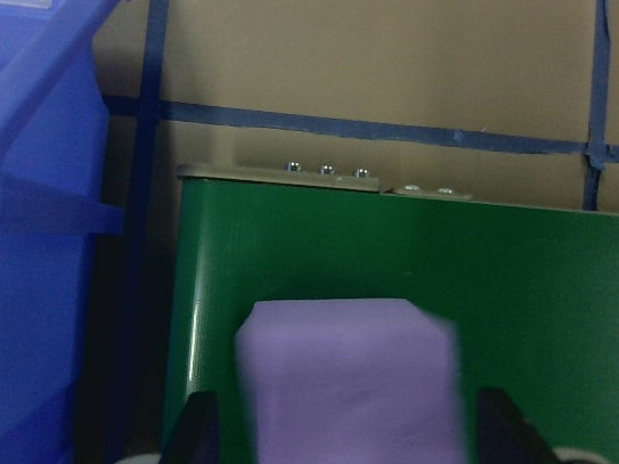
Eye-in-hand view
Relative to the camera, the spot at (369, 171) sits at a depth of 28 centimeters.
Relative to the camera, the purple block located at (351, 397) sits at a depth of 18 centimeters.
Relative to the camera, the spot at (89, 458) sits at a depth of 26 centimeters.
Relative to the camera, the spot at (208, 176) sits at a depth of 20 centimeters.
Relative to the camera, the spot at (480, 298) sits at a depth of 21 centimeters.
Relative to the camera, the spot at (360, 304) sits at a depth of 20 centimeters.
